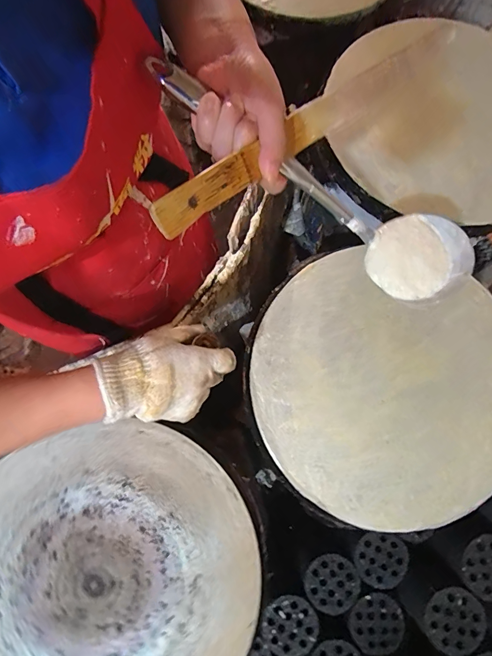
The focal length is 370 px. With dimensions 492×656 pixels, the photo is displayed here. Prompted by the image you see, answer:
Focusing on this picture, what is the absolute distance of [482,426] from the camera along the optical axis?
48.4 cm

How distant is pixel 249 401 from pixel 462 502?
11.91 inches

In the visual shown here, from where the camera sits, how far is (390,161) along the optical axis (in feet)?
1.909

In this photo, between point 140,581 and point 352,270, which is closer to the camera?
point 140,581

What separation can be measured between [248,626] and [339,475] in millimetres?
210

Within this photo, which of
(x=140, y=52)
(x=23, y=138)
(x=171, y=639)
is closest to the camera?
(x=23, y=138)

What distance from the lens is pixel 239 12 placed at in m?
0.291

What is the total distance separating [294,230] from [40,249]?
2.240 feet

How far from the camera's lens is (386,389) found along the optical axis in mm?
494

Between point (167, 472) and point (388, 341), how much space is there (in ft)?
1.117

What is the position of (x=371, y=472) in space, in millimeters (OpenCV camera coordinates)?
(164, 188, 474)

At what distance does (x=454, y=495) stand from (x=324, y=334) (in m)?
0.265

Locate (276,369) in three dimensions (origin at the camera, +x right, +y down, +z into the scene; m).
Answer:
(0.041, 0.057, 0.499)

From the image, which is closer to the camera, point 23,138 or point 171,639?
point 23,138

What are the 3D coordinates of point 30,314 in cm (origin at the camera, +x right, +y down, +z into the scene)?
(-27.7, -1.7, 47.8)

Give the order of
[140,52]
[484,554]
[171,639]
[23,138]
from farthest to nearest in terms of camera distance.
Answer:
[484,554], [171,639], [140,52], [23,138]

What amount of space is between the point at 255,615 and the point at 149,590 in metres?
0.132

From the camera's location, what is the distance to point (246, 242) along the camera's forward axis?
63.7 cm

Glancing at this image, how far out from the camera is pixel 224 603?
439 millimetres

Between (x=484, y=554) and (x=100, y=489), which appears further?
(x=484, y=554)

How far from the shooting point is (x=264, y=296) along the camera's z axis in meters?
1.165

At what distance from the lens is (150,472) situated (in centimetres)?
46.9

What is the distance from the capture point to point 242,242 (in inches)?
26.36
